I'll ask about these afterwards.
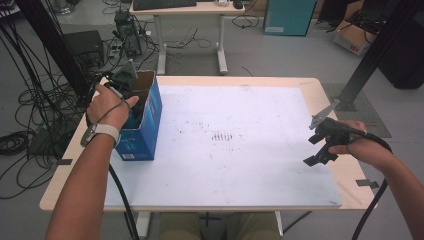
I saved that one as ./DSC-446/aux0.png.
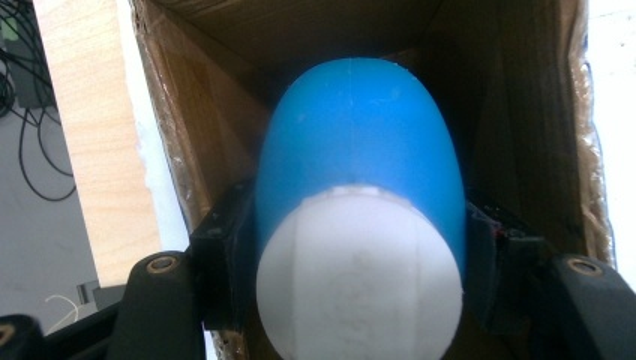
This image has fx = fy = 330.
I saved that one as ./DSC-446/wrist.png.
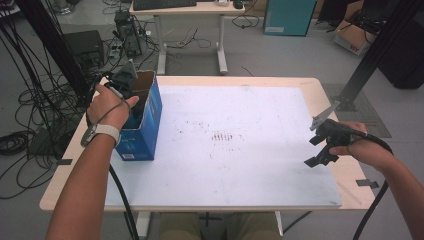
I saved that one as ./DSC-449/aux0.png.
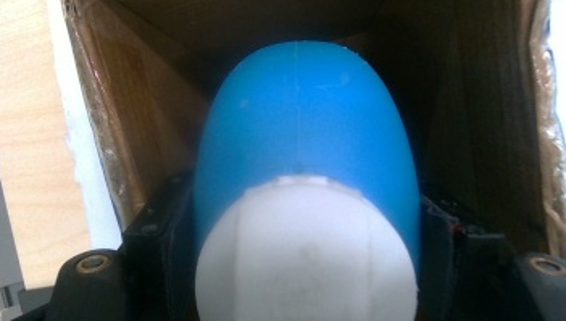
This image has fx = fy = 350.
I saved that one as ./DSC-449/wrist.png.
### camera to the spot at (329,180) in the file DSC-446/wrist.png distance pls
73 mm

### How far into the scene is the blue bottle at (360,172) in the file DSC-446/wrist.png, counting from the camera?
72 mm

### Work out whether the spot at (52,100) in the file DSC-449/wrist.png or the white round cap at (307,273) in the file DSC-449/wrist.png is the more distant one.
The spot at (52,100) in the file DSC-449/wrist.png

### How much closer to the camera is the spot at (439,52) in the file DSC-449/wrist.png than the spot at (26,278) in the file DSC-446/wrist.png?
993 mm

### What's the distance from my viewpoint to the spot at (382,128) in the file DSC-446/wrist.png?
77 mm

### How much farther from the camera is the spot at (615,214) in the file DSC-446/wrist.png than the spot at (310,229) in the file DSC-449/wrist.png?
163 mm

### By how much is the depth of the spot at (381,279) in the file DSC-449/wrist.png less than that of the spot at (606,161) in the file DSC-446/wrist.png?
162 mm

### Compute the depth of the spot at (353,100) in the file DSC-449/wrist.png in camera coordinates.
82 mm

